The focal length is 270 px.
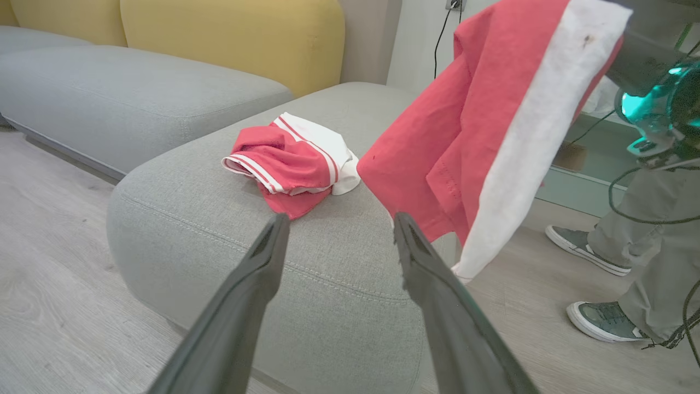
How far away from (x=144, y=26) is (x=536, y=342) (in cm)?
207.2

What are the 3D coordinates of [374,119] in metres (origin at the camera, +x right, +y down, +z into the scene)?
(0.077, -0.197, 0.766)

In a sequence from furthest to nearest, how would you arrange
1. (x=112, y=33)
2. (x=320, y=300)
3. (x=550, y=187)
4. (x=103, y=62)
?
(x=112, y=33) → (x=550, y=187) → (x=103, y=62) → (x=320, y=300)

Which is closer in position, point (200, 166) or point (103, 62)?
point (200, 166)

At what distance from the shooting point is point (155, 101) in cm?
72.2

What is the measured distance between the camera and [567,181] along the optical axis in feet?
3.91

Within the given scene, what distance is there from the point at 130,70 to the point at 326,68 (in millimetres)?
720

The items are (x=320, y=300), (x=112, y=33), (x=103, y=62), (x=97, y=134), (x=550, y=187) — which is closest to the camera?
(x=320, y=300)

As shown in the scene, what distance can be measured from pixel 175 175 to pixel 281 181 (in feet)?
0.71

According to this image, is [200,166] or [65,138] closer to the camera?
[200,166]

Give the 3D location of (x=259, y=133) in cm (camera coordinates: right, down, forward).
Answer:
(-12.5, -7.7, 38.0)

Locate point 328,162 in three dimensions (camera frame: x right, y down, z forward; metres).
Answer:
(-0.025, -0.033, 0.343)

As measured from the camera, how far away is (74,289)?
59.8cm

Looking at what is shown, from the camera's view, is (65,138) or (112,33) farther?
(112,33)

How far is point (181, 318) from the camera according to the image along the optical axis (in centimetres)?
43.9

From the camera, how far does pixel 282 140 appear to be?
1.192 ft

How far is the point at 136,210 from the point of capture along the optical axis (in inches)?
15.59

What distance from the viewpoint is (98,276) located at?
2.093 feet

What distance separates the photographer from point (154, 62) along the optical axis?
1.01 m

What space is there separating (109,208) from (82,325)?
33.0 cm

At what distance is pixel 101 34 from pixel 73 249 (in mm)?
1426

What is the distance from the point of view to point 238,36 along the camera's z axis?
113.9 centimetres

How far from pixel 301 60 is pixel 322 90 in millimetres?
182
